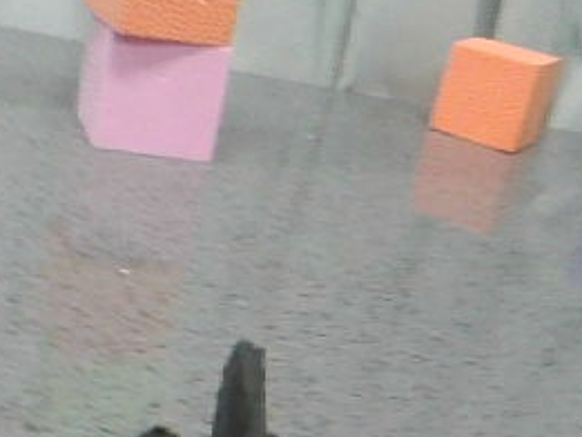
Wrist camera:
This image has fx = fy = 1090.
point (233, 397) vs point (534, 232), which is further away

Point (534, 232) is further.

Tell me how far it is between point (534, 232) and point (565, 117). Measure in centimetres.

Close to 31.3 cm.

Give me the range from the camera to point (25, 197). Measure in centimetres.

Estimated at 45.5 cm.

